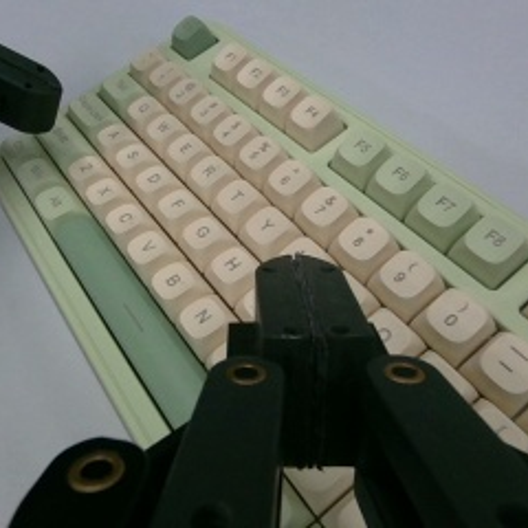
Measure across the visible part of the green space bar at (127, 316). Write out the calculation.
Actual size ≈ 1.8 cm
Endpoints: (108, 329), (153, 301)
Apparent size = √((153 − 108)² + (329 − 301)²) = 53 px
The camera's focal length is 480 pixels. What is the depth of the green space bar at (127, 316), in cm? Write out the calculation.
Distance = focal length × actual size / apparent size = 480 × 1.8 / 53 = 16.3 cm
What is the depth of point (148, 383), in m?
0.150
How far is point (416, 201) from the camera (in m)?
0.163
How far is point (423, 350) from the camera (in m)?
0.140
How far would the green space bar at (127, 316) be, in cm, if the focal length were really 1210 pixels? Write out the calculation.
Distance = focal length × actual size / apparent size = 1210 × 1.8 / 53 = 41.1 cm
